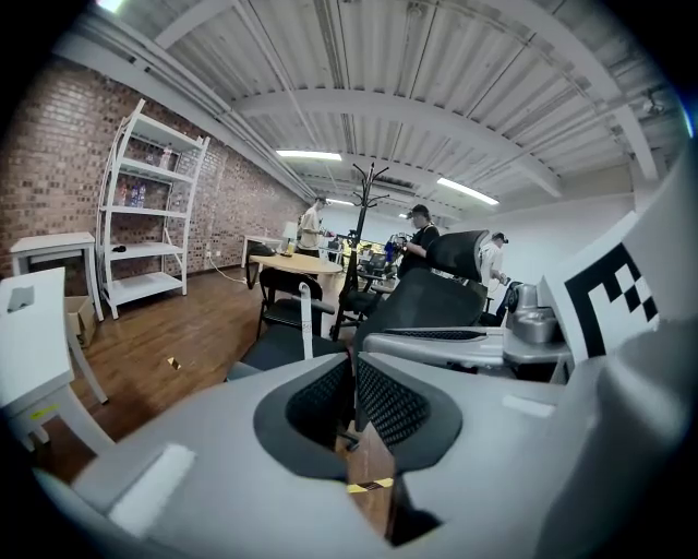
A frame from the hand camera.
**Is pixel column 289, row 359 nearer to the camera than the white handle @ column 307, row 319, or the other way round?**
the white handle @ column 307, row 319

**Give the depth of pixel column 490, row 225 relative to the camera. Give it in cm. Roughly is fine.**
334cm

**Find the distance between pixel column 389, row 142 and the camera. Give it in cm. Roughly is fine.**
240cm

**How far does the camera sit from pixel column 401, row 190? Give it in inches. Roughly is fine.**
150in

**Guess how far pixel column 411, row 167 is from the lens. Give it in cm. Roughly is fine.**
294cm

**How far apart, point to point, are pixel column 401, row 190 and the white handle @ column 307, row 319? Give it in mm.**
4361mm

